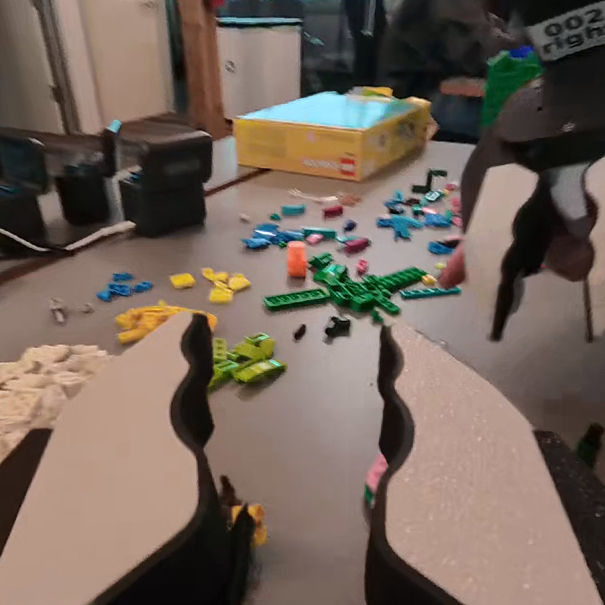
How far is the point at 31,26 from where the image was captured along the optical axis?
14.143 ft

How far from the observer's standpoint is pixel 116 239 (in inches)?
20.58

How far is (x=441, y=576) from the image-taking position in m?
0.064

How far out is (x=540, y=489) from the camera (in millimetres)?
78

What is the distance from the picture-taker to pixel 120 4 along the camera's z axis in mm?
4780

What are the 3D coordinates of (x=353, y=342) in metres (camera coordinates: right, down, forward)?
(0.034, 0.031, 0.358)

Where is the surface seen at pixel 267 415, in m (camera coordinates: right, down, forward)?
(-0.020, 0.065, 0.289)

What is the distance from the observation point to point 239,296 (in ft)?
1.370

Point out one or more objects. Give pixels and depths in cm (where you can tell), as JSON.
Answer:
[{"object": "cable", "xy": [44, 245]}, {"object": "yellow box", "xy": [329, 144], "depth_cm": 70.1}]

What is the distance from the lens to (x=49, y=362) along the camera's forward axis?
0.320 metres

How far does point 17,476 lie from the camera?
7.8 cm
